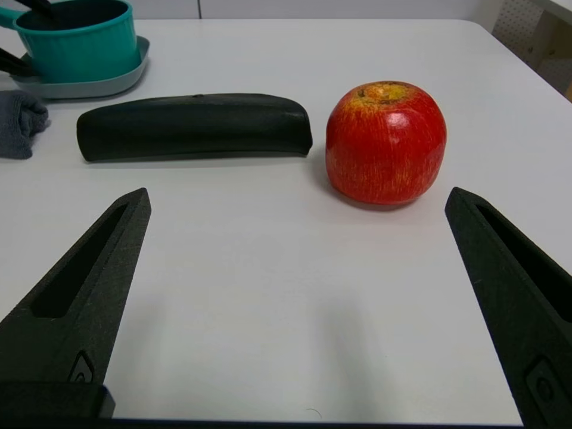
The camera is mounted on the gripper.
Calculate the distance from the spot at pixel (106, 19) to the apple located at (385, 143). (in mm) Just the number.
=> 354
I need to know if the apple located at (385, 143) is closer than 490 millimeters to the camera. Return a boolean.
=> true
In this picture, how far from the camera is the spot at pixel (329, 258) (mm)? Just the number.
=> 240
